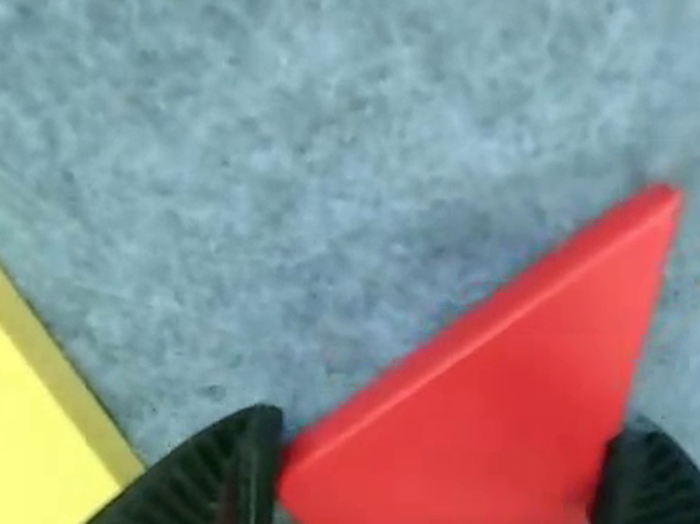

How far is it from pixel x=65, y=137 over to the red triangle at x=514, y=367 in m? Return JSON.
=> {"estimate_m": 0.066}
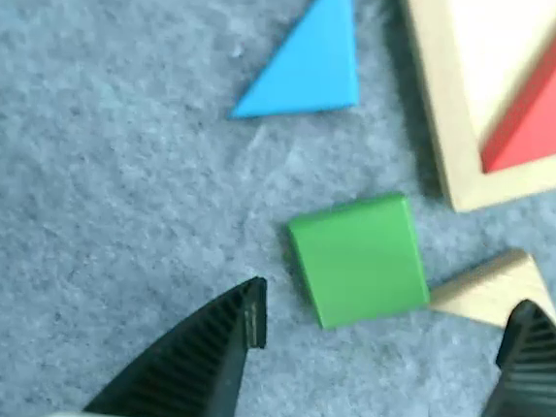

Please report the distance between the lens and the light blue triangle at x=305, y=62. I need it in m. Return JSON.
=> {"estimate_m": 0.113}
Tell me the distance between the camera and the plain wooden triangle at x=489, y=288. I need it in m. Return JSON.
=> {"estimate_m": 0.133}
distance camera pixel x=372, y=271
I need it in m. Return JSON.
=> {"estimate_m": 0.131}
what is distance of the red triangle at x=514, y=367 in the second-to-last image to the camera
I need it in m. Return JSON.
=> {"estimate_m": 0.102}
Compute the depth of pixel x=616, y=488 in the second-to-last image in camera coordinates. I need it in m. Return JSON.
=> {"estimate_m": 0.102}
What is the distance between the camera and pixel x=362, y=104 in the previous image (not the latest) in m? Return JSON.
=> {"estimate_m": 0.101}
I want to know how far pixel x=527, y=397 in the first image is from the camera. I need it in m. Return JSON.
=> {"estimate_m": 0.104}
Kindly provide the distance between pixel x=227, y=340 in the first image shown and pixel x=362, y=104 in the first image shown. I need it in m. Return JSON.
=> {"estimate_m": 0.039}
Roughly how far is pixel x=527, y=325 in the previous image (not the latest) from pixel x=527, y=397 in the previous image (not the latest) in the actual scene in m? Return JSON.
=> {"estimate_m": 0.011}
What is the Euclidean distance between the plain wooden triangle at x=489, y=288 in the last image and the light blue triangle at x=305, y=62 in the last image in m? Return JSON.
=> {"estimate_m": 0.088}
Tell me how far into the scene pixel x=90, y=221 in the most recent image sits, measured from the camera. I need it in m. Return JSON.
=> {"estimate_m": 0.138}
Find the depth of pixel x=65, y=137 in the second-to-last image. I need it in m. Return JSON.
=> {"estimate_m": 0.104}
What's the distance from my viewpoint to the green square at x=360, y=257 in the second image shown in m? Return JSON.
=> {"estimate_m": 0.130}
